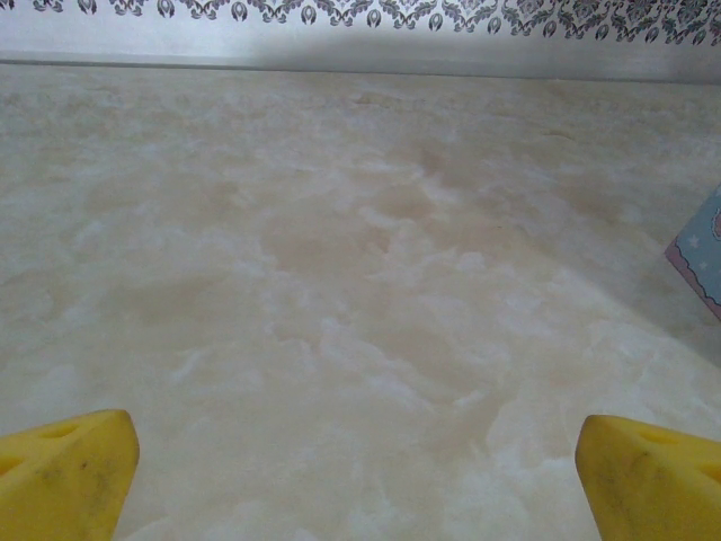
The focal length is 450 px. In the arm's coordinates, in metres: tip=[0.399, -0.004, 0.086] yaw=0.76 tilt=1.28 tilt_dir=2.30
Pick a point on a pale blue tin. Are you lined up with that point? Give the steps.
Pale blue tin: pixel (699, 254)
Going straight down, the gripper lands: below the image
Gap right in the image ≈ 0.198 m
Gap up in the image ≈ 0.143 m
Image right, in the arm's axes = (cos(yaw), sin(yaw)) = (cos(0.76), sin(0.76)) = (0.725, 0.689)
Image up, in the arm's axes = (-sin(yaw), cos(yaw)) = (-0.689, 0.725)
Move = gap right × image right + gap up × image up = 0.198 × (0.725, 0.689) + 0.143 × (-0.689, 0.725) = (0.045, 0.240) m
Target = tip + move = (0.399, -0.004) + (0.045, 0.240) = (0.444, 0.236) m
Distance to move = √(0.045² + 0.240²) = 0.244 m
Lined up (within 0.02 m)? 0.244 ≥ 0.02, so no
